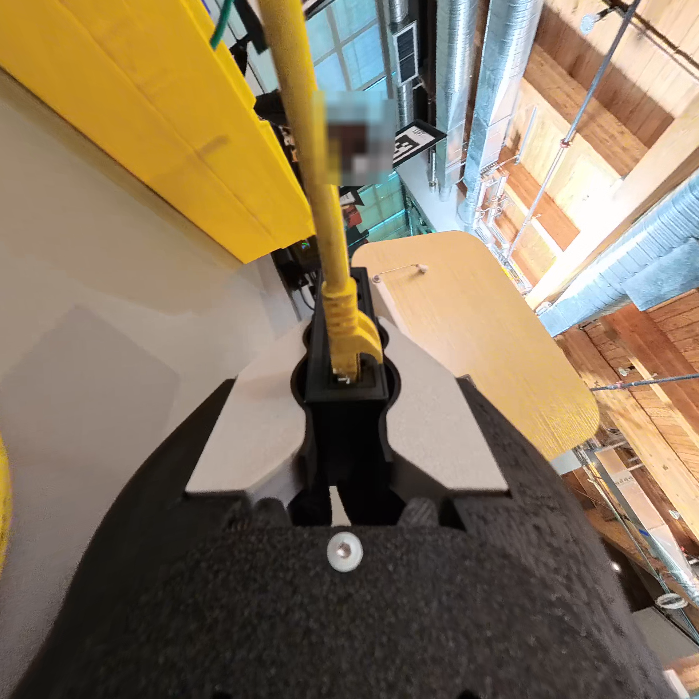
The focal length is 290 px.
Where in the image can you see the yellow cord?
(342, 321)

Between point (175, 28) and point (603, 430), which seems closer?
point (175, 28)

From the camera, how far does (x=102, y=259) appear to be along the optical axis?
15.9 cm

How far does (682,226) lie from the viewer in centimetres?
174.0

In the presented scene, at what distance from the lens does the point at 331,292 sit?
0.072m

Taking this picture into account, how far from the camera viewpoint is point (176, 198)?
25.3 cm

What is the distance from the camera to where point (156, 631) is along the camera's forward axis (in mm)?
41

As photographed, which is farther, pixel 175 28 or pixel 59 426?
pixel 175 28

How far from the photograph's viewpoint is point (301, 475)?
0.073 m

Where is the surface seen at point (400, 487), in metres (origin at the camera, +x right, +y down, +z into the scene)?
(0.012, 0.034, 0.072)

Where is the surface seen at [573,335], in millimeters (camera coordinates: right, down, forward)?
(3554, -228, 4644)

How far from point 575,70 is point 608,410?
13.997 ft

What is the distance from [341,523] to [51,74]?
1.204 ft

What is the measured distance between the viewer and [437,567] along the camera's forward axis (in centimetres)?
4.8

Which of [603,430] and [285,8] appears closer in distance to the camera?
[285,8]

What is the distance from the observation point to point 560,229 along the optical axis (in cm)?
379.0

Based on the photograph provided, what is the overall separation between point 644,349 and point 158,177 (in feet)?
15.234

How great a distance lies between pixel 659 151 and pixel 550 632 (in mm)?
3085
